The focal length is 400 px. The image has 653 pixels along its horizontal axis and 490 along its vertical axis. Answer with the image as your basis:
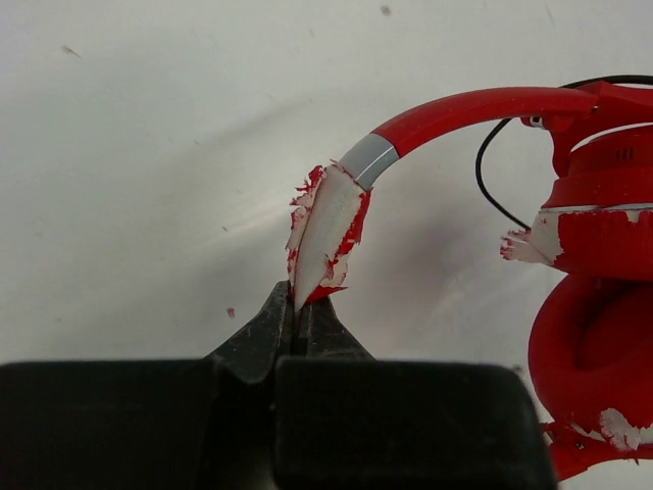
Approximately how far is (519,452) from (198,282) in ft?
0.790

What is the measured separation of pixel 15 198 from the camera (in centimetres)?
23.5

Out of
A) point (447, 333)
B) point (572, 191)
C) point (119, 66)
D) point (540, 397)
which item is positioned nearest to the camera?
point (572, 191)

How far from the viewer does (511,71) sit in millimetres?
285

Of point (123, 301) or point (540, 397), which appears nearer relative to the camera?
point (540, 397)

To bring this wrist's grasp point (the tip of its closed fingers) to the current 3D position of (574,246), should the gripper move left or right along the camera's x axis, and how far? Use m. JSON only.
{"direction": "right", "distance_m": 0.092}

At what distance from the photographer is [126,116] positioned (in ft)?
0.801

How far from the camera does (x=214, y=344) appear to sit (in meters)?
0.255

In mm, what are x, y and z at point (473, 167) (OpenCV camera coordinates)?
(109, -57, 281)

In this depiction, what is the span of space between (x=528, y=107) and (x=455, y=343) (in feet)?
0.650

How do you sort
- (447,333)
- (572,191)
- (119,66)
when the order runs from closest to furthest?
(572,191) → (119,66) → (447,333)

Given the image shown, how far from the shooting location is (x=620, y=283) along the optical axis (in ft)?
0.501

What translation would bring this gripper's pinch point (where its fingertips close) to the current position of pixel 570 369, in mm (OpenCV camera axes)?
(107, 32, 10)

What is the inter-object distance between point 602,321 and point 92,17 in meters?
0.312

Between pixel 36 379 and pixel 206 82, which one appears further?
pixel 206 82

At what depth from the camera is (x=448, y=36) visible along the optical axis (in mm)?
277

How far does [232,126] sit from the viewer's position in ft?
0.835

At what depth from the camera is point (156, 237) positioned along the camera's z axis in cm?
24.8

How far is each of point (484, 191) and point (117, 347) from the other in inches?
10.39

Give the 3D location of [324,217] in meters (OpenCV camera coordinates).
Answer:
(0.002, -0.009, 0.114)

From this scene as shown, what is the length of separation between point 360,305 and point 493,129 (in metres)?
0.157

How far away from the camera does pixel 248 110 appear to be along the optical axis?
256 mm

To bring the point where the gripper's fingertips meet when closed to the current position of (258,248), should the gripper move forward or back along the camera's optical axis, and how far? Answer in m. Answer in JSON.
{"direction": "forward", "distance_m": 0.109}

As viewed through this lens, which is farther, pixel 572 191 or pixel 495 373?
pixel 572 191

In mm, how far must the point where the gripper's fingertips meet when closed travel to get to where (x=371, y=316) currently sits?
131

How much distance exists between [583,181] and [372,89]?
165 mm

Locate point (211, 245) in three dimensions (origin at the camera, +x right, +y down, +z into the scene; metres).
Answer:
(-0.068, -0.002, 0.254)
